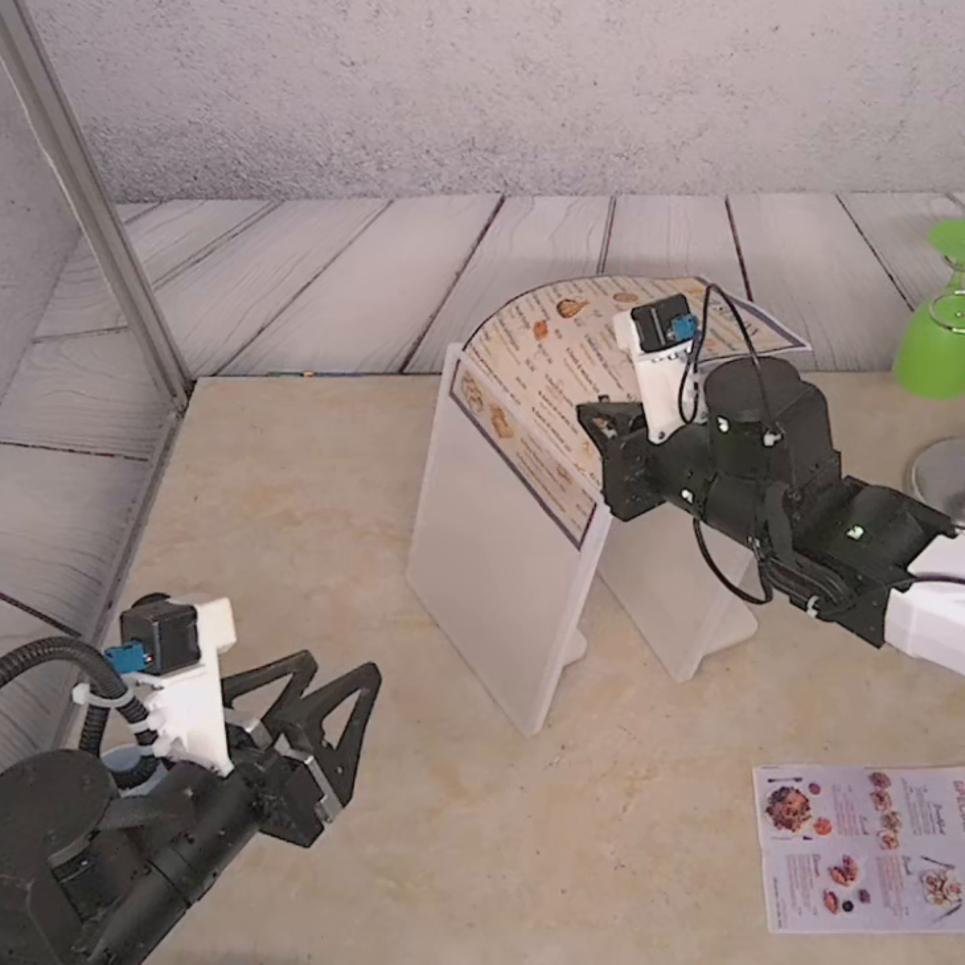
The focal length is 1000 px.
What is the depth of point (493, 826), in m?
0.885
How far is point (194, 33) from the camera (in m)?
0.942
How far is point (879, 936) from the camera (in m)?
0.827
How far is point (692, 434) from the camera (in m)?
0.664
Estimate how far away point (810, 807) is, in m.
0.894
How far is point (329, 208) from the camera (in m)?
1.091
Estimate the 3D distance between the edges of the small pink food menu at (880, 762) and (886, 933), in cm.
14.3
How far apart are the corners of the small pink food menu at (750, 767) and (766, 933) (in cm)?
13.8
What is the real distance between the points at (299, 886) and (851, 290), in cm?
85.7
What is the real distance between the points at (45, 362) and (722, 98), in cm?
72.1
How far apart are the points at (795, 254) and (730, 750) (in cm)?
55.4
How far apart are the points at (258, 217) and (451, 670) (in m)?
0.539
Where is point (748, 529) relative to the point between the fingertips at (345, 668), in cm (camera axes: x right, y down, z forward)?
24.7, -8.5, -0.2
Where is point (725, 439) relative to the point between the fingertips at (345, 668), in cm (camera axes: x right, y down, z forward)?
22.8, -14.0, -3.6
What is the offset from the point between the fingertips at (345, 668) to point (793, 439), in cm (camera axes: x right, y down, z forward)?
26.3, -14.0, -6.2
